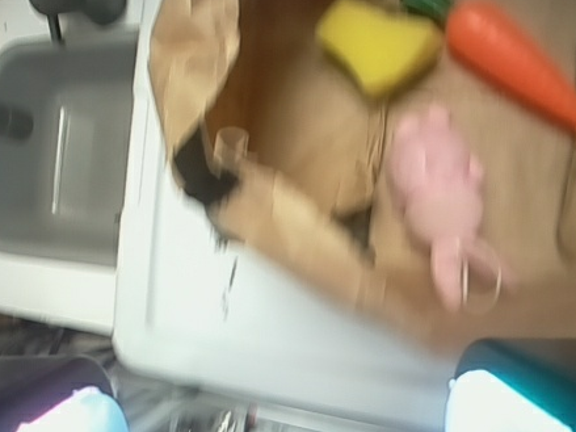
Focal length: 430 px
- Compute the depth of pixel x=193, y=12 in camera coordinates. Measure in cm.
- around 17.5 cm
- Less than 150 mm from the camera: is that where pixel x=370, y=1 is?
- no
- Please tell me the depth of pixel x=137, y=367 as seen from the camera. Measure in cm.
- around 28.6 cm
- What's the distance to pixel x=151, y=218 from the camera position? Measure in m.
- around 0.290 m
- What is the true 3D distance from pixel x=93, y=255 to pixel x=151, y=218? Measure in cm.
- around 7.6 cm
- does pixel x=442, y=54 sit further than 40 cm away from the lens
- no
